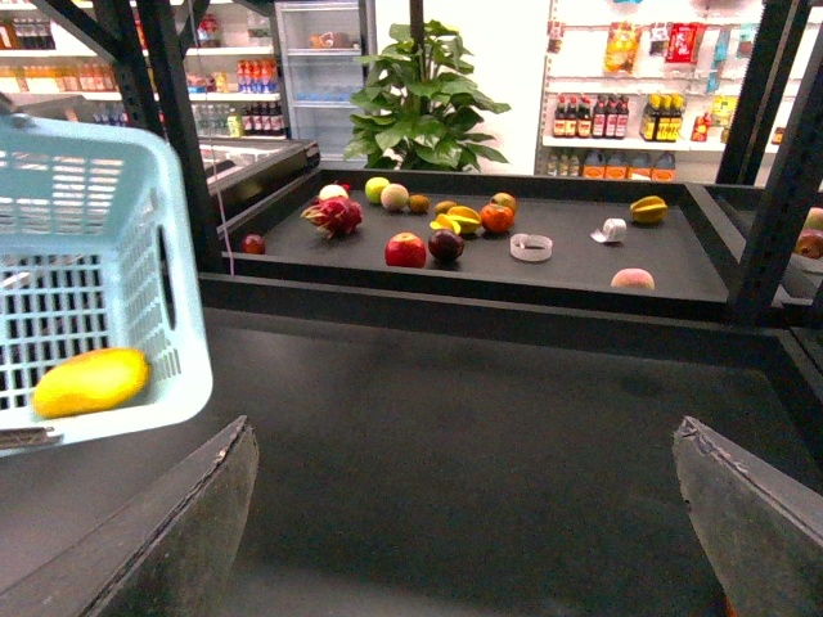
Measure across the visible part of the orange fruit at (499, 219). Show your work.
Physical size ≈ 8.3 cm
Opposite edges: (481, 219), (513, 219)
Size in the image = 513 - 481 = 32 px
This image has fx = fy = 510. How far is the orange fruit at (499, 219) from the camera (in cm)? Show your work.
Distance from the camera = focal length * physical size / size in the image = 510 * 8.3 / 32 = 132.3 cm
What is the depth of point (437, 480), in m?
0.651
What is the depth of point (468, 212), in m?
1.347
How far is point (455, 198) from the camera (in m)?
1.580
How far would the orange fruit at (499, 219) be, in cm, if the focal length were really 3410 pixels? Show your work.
Distance from the camera = focal length * physical size / size in the image = 3410 * 8.3 / 32 = 884.5 cm
